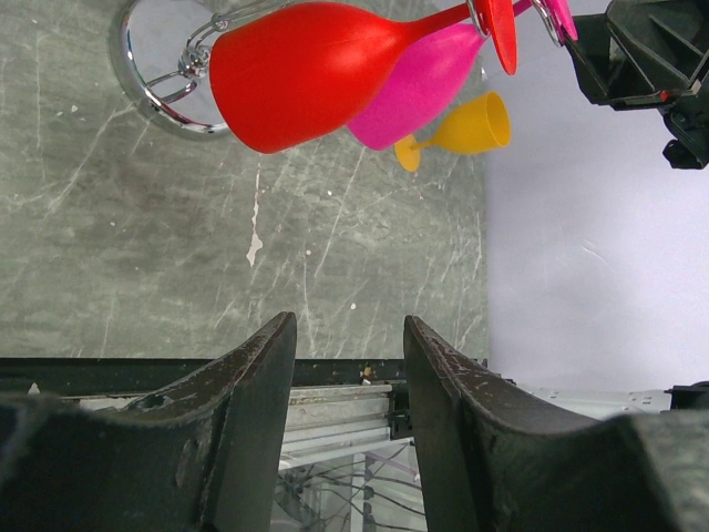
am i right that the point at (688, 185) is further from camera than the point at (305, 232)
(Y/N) Y.
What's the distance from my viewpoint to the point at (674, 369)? Roughly 0.733 metres.
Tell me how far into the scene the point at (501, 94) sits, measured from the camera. Close to 1.026 metres.
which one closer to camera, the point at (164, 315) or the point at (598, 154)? Going with the point at (164, 315).
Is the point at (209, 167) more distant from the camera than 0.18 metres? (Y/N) Y.
